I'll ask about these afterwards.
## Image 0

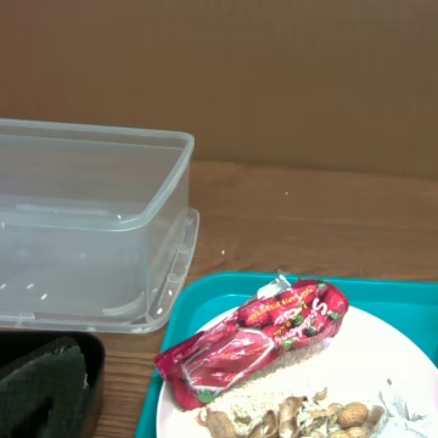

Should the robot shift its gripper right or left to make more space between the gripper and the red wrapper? left
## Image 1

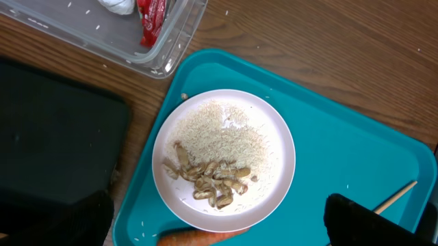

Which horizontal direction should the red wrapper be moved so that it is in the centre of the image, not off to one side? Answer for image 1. right
